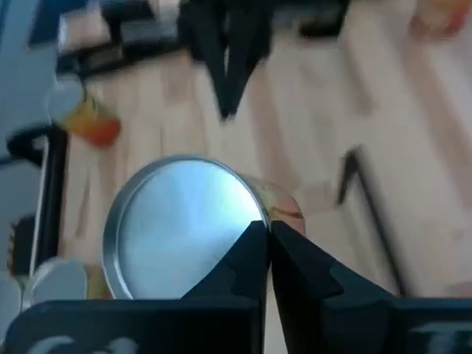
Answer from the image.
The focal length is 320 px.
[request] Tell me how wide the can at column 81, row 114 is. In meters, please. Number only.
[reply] 0.061
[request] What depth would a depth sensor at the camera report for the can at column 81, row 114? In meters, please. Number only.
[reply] 0.450
